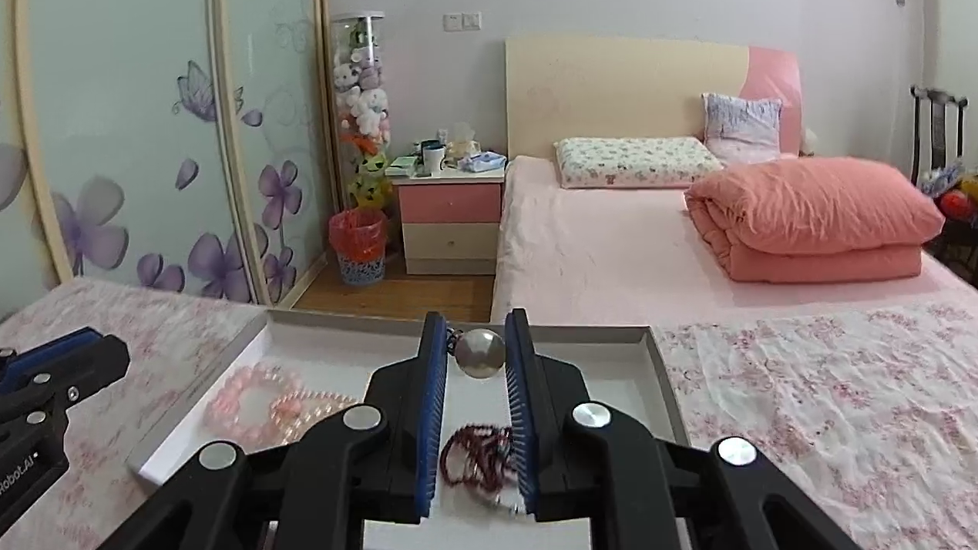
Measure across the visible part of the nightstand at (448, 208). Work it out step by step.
Physical size ~ 47.6 cm
Edge pixels: (448, 169), (448, 273)
Size in pixels = 273 - 169 = 104 px
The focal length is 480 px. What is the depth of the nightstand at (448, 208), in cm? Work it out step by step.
Distance from the camera = focal length * physical size / size in pixels = 480 * 47.6 / 104 = 219.7 cm
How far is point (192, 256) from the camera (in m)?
1.308
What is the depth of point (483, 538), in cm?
21.4
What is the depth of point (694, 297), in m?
1.020
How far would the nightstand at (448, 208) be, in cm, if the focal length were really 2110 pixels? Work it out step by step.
Distance from the camera = focal length * physical size / size in pixels = 2110 * 47.6 / 104 = 965.7 cm
